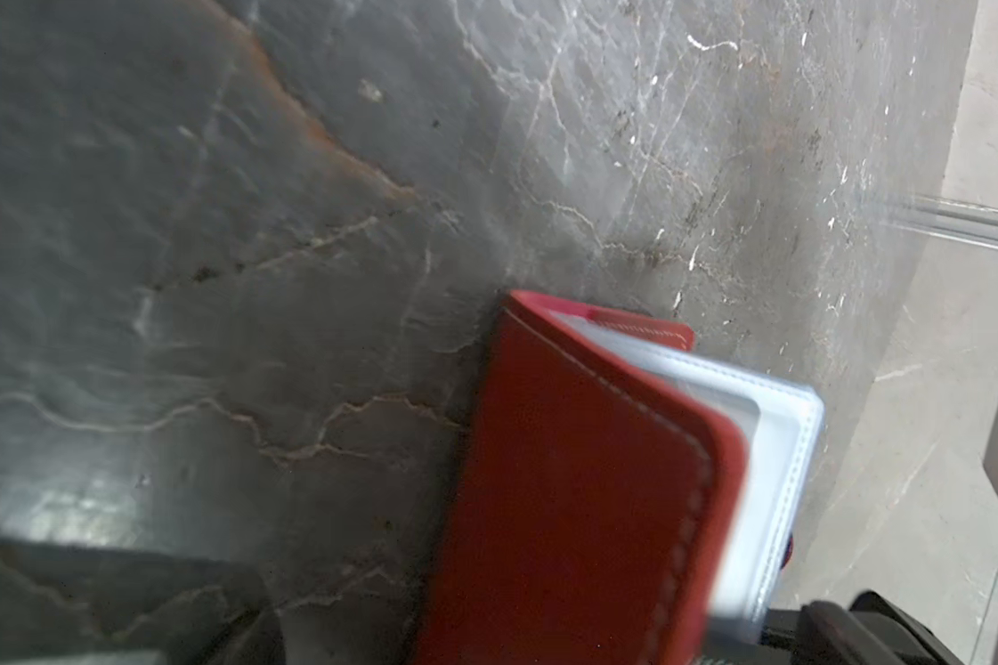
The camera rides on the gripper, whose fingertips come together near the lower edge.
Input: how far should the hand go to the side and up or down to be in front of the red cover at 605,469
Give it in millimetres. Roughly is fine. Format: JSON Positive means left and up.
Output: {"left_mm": -11, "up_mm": 27}
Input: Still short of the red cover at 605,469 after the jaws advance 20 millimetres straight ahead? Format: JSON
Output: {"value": false}
